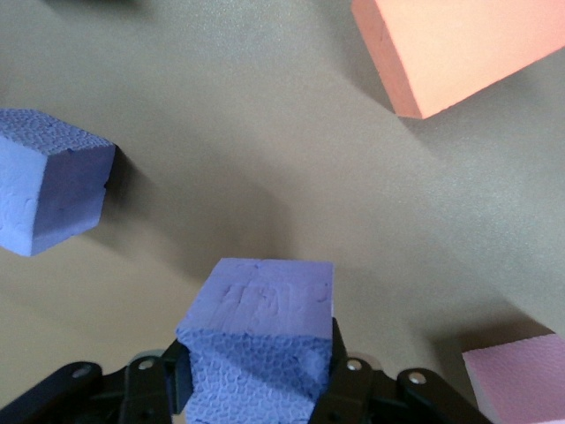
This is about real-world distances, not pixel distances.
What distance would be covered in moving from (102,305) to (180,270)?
7.3 cm

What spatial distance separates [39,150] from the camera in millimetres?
163

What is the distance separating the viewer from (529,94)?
18.0cm

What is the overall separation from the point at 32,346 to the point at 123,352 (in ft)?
0.260

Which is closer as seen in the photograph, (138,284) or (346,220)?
(346,220)

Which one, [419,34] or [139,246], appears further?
[139,246]

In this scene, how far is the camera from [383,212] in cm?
20.9

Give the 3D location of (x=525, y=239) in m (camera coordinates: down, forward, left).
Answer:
(0.014, 0.204, -0.144)

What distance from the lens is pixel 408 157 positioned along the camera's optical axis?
198 millimetres

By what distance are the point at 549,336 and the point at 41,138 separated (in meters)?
0.323

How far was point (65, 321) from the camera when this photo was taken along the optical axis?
265 millimetres

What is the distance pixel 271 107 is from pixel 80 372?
155 mm

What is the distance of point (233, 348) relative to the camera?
4.94 inches

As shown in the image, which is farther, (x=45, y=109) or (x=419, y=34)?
(x=45, y=109)

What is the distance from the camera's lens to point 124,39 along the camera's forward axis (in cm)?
19.6

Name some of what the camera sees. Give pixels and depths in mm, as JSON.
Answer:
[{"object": "purple block", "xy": [261, 328], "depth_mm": 126}]

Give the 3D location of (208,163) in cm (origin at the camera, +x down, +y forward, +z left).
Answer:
(-3.2, 21.3, 4.8)

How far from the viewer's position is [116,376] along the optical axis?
11.5cm
